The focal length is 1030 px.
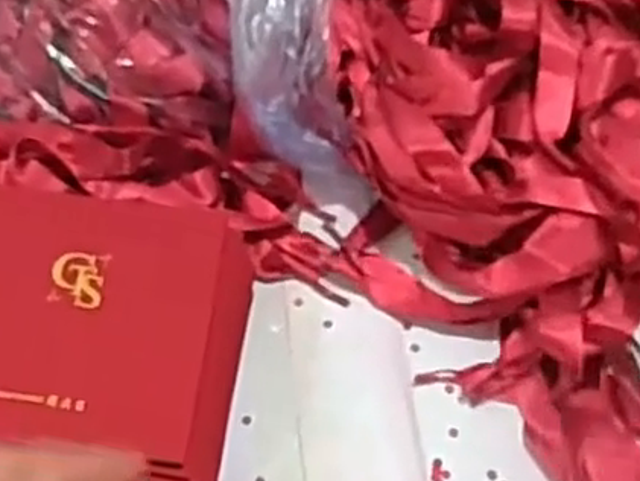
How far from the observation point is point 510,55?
0.588 m

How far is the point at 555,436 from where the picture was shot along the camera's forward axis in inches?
21.13

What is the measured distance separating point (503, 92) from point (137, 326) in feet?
0.817

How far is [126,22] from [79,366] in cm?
20.5

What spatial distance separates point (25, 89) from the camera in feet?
1.915

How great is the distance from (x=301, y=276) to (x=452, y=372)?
98 mm

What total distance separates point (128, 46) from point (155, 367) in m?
0.197

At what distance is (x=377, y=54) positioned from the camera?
610mm

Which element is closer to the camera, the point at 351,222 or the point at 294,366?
the point at 294,366

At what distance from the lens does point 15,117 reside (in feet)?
1.941

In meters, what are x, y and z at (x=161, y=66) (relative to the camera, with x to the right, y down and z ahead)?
(-0.091, -0.100, 0.580)

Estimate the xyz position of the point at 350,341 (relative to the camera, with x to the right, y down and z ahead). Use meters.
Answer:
(0.015, 0.055, 0.565)

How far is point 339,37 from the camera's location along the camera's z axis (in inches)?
24.06

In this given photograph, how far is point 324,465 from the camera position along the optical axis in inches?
20.73

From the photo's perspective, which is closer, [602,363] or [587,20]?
[602,363]

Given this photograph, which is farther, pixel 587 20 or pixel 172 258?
pixel 587 20

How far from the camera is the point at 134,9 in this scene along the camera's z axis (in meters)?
0.575

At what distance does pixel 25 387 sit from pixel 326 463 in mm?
157

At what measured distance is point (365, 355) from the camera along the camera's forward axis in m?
0.562

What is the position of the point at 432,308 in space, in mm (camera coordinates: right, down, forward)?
(61, 37, 574)

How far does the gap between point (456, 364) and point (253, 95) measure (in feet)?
0.598
